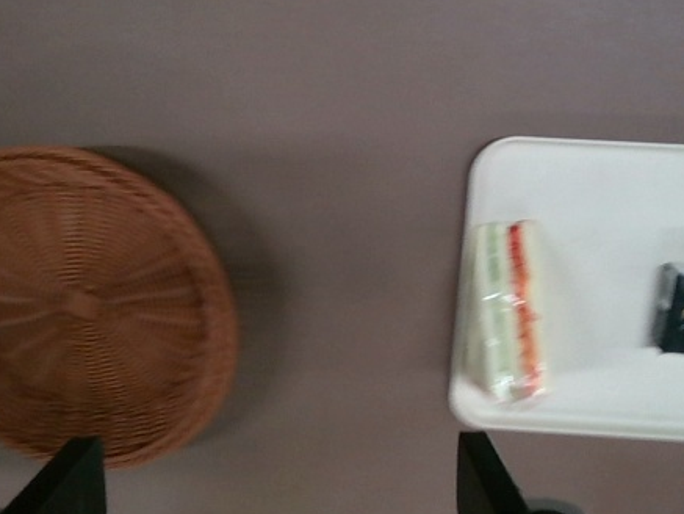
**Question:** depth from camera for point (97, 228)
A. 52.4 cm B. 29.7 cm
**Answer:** A. 52.4 cm

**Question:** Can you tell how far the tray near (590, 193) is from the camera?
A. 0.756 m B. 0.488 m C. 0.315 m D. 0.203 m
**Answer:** B. 0.488 m

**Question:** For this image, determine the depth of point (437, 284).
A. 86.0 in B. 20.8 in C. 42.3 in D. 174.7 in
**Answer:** B. 20.8 in

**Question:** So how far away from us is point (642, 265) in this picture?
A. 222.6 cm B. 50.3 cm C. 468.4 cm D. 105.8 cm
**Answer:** B. 50.3 cm

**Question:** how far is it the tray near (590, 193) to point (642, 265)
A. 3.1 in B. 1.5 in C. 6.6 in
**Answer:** A. 3.1 in

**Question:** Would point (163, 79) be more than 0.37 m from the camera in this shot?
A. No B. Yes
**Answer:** B. Yes

